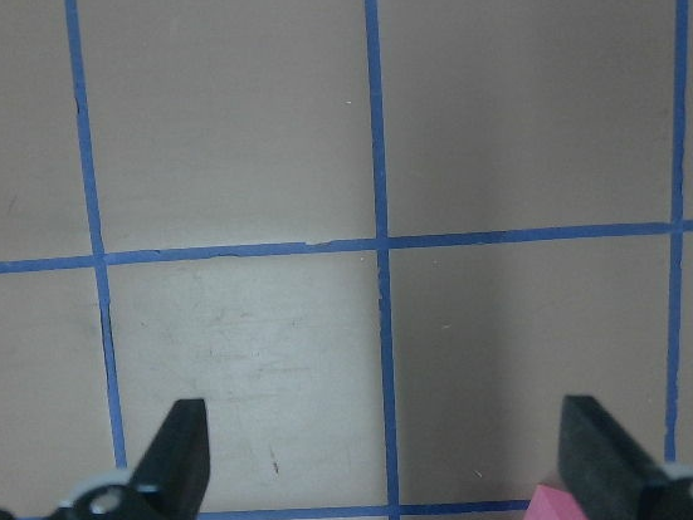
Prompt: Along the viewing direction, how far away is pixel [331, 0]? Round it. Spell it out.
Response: forty-six centimetres

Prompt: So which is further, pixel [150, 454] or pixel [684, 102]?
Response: pixel [684, 102]

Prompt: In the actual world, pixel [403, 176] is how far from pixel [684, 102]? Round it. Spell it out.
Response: twenty-three centimetres

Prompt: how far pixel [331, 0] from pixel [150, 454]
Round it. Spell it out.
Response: forty-two centimetres

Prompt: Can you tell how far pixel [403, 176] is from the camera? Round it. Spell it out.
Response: forty-eight centimetres

